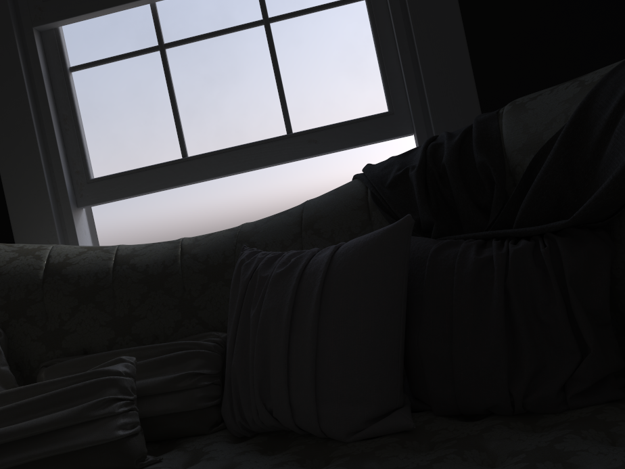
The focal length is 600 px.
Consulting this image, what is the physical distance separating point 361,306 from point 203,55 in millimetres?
1491

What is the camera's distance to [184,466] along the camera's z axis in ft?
4.41

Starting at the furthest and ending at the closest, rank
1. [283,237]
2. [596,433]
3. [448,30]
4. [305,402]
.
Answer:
[448,30] → [283,237] → [305,402] → [596,433]

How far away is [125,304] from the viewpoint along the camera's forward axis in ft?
5.69

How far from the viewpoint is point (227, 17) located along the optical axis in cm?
236

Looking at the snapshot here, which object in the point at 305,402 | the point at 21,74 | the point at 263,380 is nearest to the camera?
the point at 305,402

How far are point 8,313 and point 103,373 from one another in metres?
0.53

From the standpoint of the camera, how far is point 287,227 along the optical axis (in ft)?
5.77

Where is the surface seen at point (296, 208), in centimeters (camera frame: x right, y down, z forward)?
(-5, -8, 183)

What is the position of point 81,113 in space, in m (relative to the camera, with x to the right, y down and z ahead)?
(-0.93, -0.49, 2.43)

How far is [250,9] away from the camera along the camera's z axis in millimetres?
2350

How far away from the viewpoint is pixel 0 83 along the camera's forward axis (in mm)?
2346

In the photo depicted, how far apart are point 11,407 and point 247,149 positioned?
4.28 feet

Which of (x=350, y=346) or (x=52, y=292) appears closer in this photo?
(x=350, y=346)

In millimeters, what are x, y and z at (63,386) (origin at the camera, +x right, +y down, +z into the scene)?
(-577, 353, 1395)

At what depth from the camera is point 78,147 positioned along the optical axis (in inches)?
94.7

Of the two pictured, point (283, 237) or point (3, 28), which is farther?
point (3, 28)

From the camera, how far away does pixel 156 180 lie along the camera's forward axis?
2.37 m

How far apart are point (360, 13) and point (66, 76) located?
3.90 ft

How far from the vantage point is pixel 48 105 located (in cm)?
236

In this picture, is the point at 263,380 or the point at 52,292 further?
the point at 52,292

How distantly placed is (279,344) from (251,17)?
4.95ft

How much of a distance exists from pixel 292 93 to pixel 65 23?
0.94 meters
